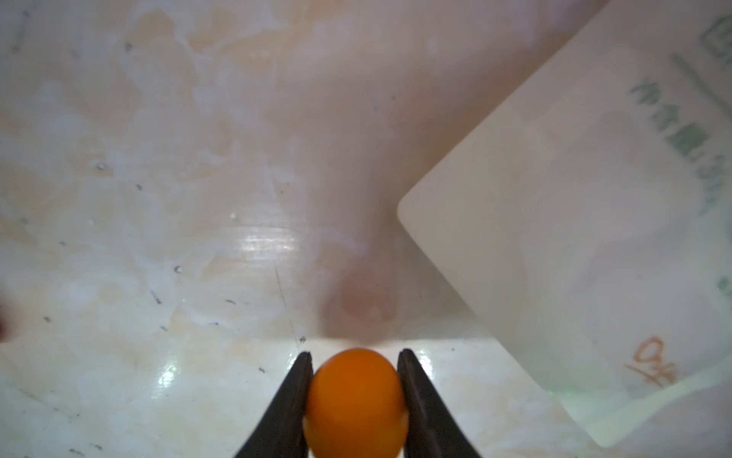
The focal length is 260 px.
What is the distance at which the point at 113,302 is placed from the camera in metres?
0.103

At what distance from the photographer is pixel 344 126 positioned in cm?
7.8

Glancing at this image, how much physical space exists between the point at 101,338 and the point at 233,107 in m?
0.112

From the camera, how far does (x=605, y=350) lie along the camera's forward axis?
78 mm

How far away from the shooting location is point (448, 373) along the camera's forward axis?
0.370 ft

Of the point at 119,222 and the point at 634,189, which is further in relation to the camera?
the point at 119,222

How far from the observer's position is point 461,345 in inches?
4.21

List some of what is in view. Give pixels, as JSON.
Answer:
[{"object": "cream printed pouch", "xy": [574, 237]}]

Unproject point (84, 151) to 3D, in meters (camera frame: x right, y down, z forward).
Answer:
(-0.087, -0.020, 0.082)

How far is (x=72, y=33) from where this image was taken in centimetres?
7.1

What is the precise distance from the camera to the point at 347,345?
10.8 centimetres

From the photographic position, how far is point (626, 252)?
71 mm

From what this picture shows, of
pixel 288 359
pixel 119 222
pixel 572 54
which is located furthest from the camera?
pixel 288 359

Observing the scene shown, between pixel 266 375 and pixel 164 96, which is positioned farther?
pixel 266 375

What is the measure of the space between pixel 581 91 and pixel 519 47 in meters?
0.019

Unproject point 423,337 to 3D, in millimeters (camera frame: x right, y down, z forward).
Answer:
(28, 46, 106)

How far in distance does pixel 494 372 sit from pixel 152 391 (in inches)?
6.19
